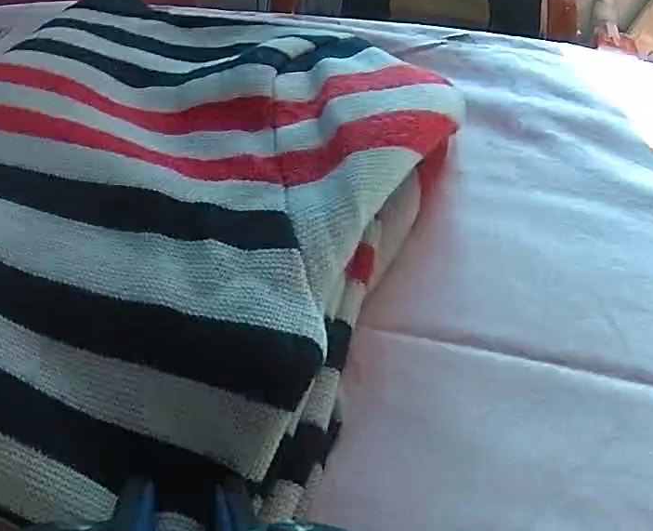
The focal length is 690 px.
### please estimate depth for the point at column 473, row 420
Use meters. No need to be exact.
Approx. 0.20 meters

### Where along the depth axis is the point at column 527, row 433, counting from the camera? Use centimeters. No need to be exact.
Approx. 19 centimeters

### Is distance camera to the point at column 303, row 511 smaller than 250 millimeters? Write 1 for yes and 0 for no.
1

